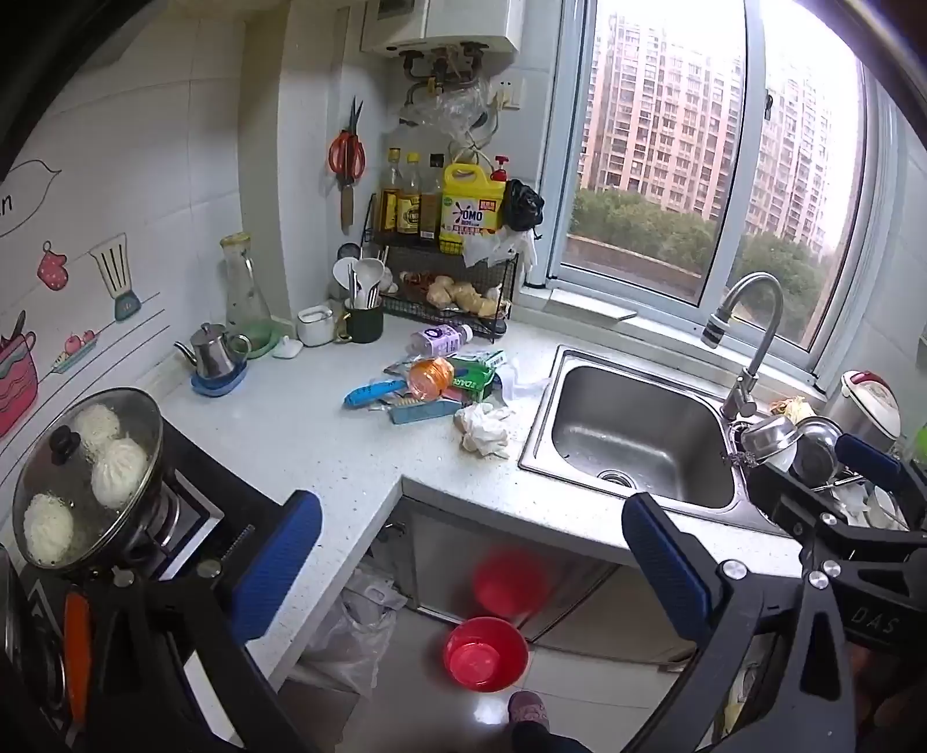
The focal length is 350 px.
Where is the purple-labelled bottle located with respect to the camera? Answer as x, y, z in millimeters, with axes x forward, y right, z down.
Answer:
(688, -50, -96)
